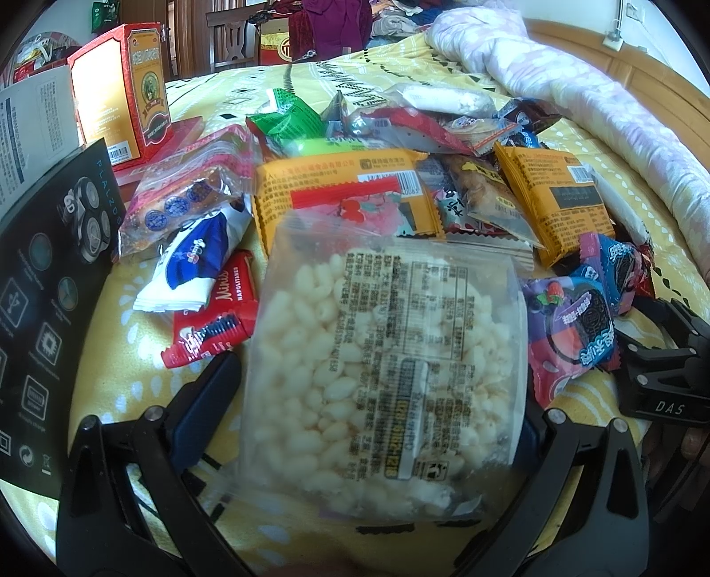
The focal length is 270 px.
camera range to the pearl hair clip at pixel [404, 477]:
not visible
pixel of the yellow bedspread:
[124, 337]
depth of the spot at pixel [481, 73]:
61.4 centimeters
